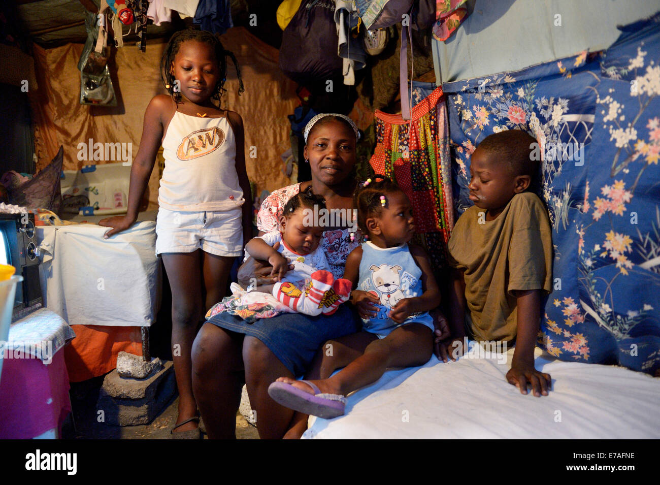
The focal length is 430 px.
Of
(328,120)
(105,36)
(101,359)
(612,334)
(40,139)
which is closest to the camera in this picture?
(612,334)

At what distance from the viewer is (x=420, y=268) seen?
73.3 inches

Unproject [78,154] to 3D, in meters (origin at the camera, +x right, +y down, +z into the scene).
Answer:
(-2.60, -0.91, 4.43)

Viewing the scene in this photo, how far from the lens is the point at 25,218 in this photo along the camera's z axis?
2303 millimetres

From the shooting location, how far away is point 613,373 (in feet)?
5.02

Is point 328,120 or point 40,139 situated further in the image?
point 40,139

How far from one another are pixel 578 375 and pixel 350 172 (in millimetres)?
1335

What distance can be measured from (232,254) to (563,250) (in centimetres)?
158

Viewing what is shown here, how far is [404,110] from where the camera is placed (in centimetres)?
240

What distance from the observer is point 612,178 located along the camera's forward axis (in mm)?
1501

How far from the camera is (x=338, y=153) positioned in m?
2.10

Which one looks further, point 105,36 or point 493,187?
point 105,36

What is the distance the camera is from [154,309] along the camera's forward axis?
2.82m

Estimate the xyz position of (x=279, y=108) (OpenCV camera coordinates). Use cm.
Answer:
(-51, -137, 437)

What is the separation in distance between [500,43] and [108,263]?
2.51 metres

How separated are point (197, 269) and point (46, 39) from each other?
354 cm

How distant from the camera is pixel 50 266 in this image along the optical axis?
2660 millimetres

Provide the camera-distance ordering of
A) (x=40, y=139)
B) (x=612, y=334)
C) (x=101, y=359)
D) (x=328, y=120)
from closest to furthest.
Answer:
(x=612, y=334) → (x=328, y=120) → (x=101, y=359) → (x=40, y=139)

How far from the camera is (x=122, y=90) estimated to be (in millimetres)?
4375

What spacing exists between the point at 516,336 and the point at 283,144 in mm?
3231

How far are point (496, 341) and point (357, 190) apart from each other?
93 cm

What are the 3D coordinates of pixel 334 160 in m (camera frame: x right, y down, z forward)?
(0.02, -0.40, 2.08)
